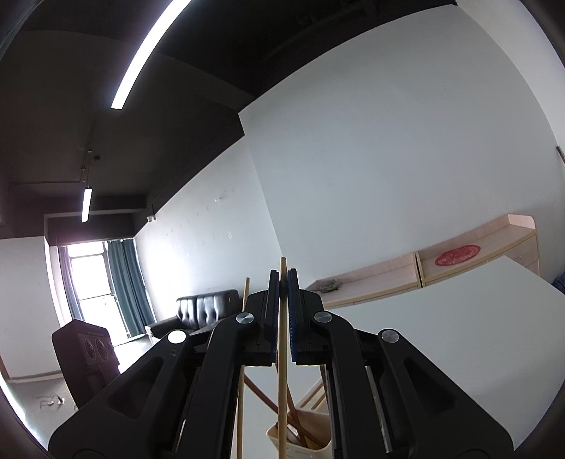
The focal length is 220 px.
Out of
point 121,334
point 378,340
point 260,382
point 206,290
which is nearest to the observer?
point 378,340

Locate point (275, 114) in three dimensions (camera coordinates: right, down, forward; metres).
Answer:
(-0.042, -0.997, 1.828)

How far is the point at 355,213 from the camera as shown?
1.52 m

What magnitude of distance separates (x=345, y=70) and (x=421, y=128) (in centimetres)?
78.8

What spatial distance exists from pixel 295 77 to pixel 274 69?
1.035 ft

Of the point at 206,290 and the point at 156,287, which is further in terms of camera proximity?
the point at 156,287

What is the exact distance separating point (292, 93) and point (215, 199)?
1630 millimetres

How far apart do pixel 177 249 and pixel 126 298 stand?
2165mm

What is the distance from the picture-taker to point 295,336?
2.96 inches

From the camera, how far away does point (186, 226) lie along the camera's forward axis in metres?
3.14

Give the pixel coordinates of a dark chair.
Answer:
(85, 350)

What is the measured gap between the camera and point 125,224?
413.7 cm

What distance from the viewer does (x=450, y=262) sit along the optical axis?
0.92m

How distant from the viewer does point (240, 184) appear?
2.45 m

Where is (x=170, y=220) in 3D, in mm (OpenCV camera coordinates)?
(-1906, -42, 3438)

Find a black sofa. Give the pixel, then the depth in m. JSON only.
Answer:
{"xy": [208, 307], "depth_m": 2.528}

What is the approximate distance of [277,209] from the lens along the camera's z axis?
6.221ft

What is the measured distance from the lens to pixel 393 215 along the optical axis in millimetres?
1363

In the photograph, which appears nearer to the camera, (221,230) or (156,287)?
(221,230)
